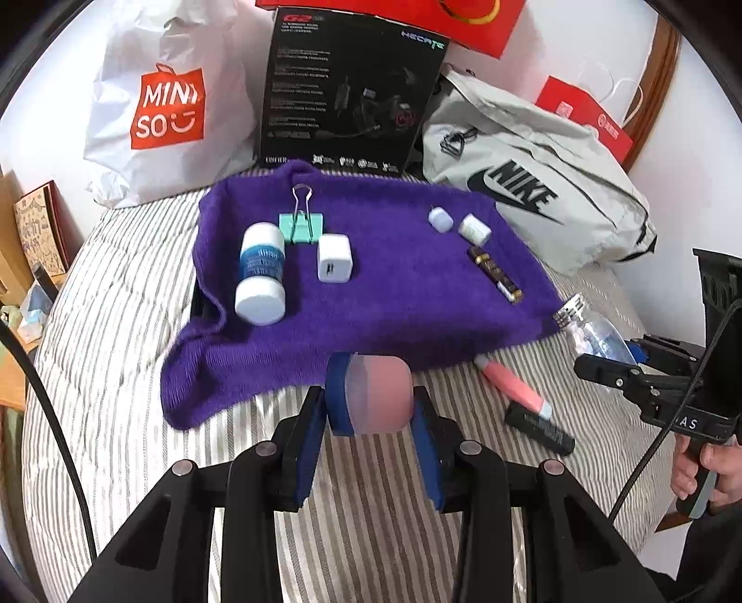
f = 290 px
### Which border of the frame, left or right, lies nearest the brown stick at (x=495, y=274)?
Right

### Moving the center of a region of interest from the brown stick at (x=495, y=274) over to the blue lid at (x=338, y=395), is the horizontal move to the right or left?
Left

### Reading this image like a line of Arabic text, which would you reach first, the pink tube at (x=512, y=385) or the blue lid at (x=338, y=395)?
The pink tube

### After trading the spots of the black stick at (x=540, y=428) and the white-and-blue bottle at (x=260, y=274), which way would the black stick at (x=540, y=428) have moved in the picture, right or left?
Left

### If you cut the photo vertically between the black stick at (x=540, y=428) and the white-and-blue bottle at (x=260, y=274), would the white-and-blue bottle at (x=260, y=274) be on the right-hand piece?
No

